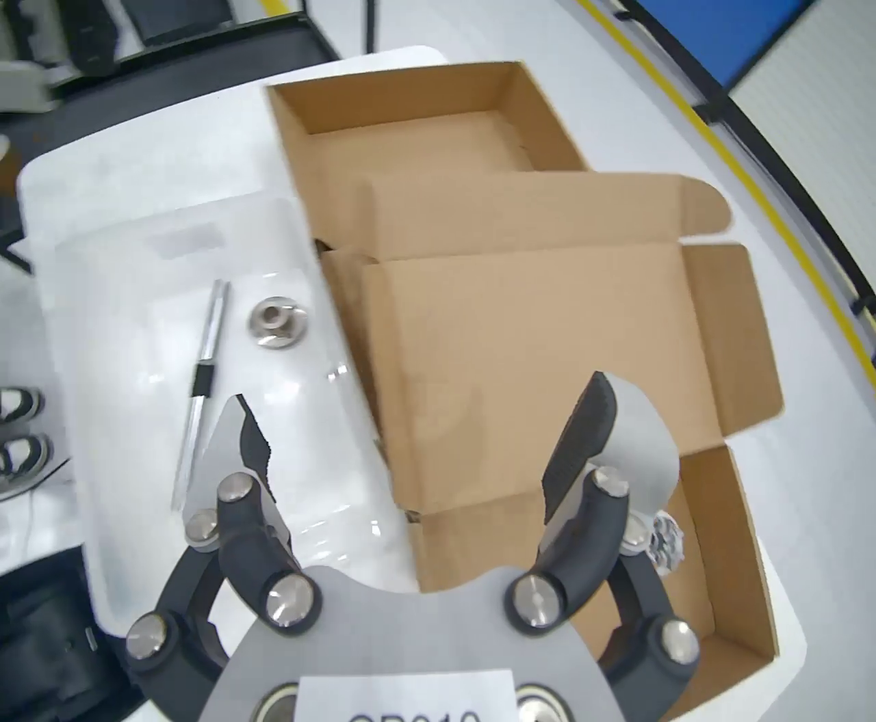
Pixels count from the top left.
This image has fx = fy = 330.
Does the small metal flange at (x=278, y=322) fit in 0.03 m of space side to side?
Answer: No.
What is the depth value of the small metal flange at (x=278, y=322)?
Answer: Approx. 321 mm.
